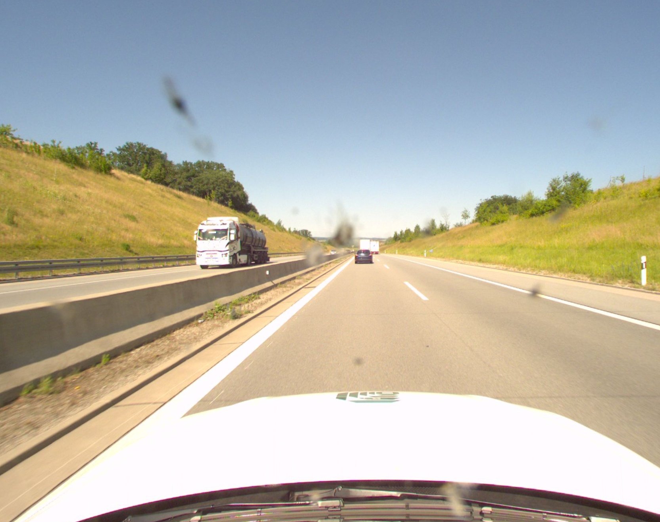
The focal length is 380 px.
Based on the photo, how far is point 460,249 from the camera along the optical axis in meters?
51.4

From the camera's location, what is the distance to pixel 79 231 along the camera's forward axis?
3231 centimetres

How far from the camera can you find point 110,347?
18.4ft

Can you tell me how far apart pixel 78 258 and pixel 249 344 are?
86.2 feet

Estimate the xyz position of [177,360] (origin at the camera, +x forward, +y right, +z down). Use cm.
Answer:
(563, -209, 135)

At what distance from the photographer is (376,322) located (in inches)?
309

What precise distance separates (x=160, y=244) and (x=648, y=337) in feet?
136

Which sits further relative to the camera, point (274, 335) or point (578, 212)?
point (578, 212)

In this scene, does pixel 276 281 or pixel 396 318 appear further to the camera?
pixel 276 281

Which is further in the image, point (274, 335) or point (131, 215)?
point (131, 215)

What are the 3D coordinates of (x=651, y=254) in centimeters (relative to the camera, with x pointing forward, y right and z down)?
(1573, 1416, -27)

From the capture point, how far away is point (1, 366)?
165 inches

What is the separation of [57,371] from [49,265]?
2063 centimetres

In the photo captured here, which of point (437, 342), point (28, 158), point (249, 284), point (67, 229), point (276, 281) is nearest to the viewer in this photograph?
point (437, 342)

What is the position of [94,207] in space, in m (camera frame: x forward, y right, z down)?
(42.48, -24.38, -5.64)

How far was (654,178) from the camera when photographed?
3045cm

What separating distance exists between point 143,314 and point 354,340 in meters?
3.49

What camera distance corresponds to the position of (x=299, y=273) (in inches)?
808

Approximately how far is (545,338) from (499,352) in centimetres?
129

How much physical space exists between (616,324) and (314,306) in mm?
6678

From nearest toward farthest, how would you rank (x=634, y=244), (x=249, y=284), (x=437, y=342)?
(x=437, y=342) < (x=249, y=284) < (x=634, y=244)

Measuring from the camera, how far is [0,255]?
2264 cm

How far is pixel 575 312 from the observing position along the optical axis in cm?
839
